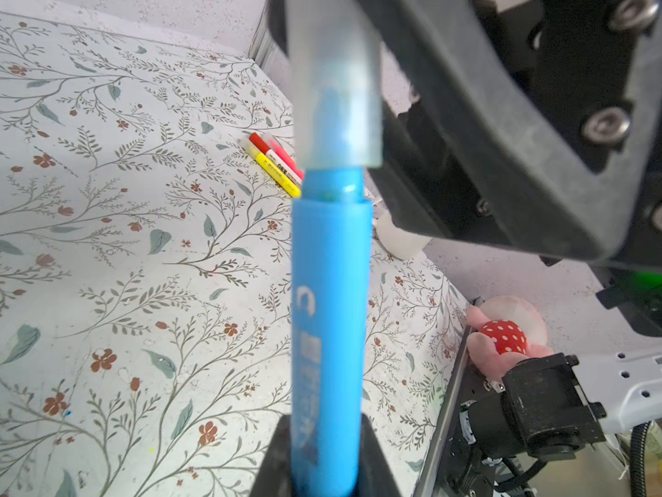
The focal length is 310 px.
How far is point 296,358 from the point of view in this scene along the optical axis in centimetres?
6.1

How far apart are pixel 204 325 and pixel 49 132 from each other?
25.2cm

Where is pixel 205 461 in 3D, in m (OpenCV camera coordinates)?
(-0.096, 0.153, 0.232)

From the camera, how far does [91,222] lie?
289 mm

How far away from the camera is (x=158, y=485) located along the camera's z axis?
20.9 cm

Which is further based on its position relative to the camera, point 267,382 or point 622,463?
point 622,463

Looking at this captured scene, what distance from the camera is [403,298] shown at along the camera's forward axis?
0.503 meters

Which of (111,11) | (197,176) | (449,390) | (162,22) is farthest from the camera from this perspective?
(162,22)

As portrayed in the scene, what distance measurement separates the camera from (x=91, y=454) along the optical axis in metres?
0.199

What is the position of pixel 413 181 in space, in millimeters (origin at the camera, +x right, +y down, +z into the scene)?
(23, -17, 86)

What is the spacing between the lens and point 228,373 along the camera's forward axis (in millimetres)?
279

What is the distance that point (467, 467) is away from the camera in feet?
1.168

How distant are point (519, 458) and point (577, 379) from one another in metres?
0.187

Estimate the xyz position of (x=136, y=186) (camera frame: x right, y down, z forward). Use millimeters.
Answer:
(-216, -64, 339)

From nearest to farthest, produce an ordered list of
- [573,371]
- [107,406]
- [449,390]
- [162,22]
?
[107,406] < [573,371] < [449,390] < [162,22]

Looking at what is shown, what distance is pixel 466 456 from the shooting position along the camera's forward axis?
0.371 metres

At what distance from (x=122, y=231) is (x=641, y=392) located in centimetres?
51.1

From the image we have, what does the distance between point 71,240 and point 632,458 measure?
549 mm

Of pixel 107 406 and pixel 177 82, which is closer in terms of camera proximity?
pixel 107 406

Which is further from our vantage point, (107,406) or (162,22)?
(162,22)

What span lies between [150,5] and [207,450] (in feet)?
2.127

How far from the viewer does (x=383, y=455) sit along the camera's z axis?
0.232 ft

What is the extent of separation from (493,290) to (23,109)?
76.7cm
